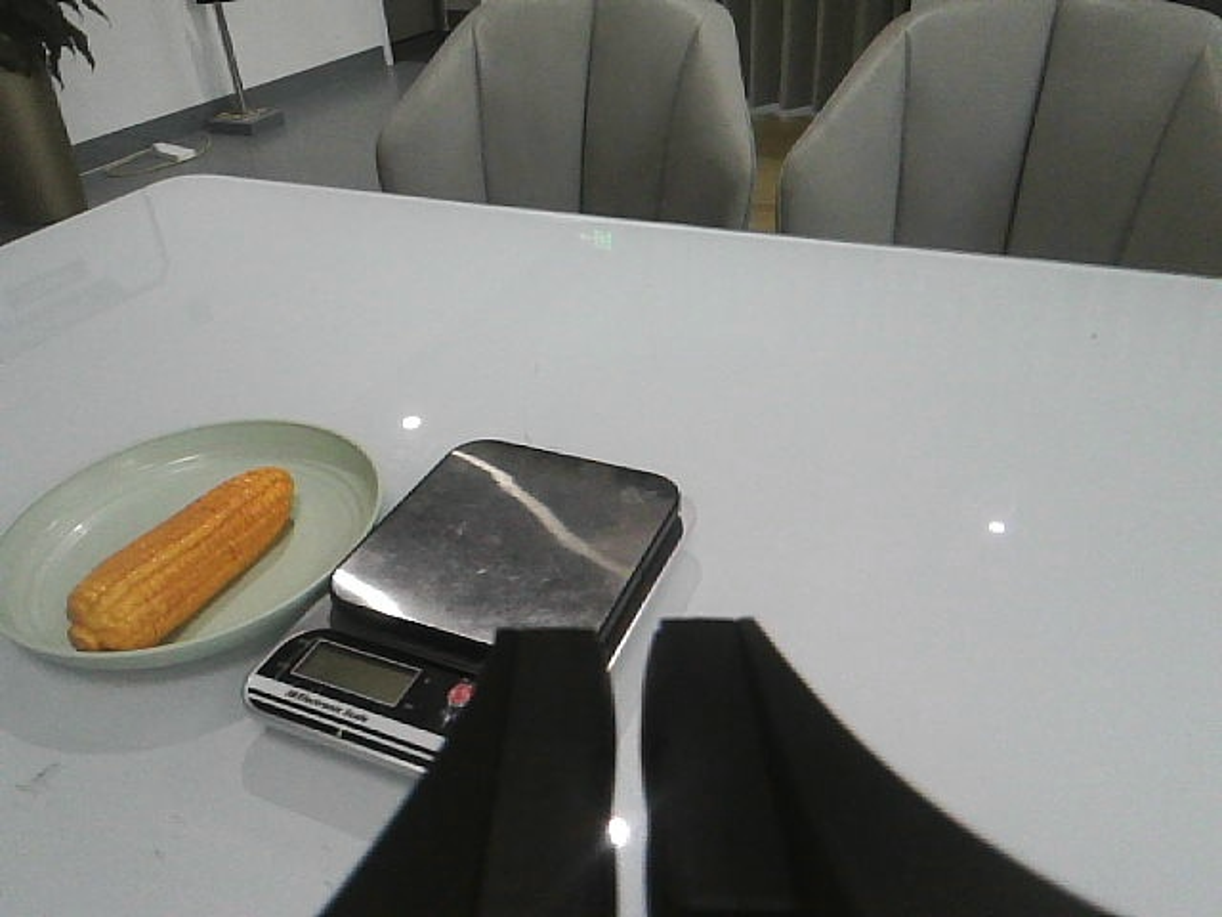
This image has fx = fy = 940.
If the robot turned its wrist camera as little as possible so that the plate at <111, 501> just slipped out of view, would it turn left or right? right
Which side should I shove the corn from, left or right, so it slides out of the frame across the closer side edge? right
